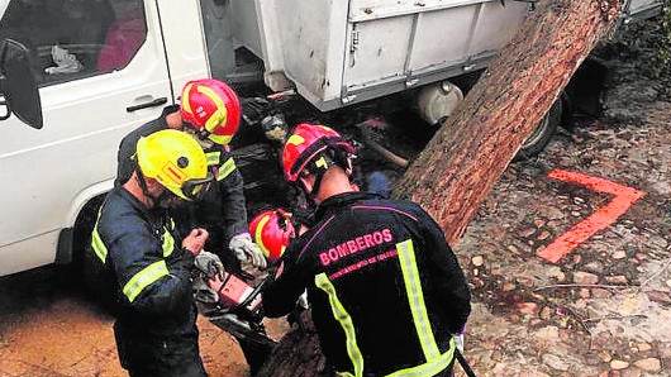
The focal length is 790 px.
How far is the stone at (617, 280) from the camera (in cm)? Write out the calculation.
Edges: (605, 280), (628, 280)
Real size ≈ 14.3 cm
Size in pixels = 628 - 605 = 23 px
Depth = focal length × real size / size in pixels = 790 × 14.3 / 23 = 491.2 cm
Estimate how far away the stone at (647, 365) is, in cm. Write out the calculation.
Edges: (635, 364), (660, 364)
Real size ≈ 13.9 cm
Size in pixels = 660 - 635 = 25 px
Depth = focal length × real size / size in pixels = 790 × 13.9 / 25 = 439.2 cm
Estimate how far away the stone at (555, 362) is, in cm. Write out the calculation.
Edges: (542, 356), (567, 368)
Real size ≈ 15.5 cm
Size in pixels = √((567 - 542)² + (368 - 356)²) = 28 px
Depth = focal length × real size / size in pixels = 790 × 15.5 / 28 = 437.3 cm
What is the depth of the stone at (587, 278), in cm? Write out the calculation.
Edges: (572, 277), (598, 278)
Real size ≈ 16.7 cm
Size in pixels = √((598 - 572)² + (278 - 277)²) = 26 px
Depth = focal length × real size / size in pixels = 790 × 16.7 / 26 = 507.4 cm
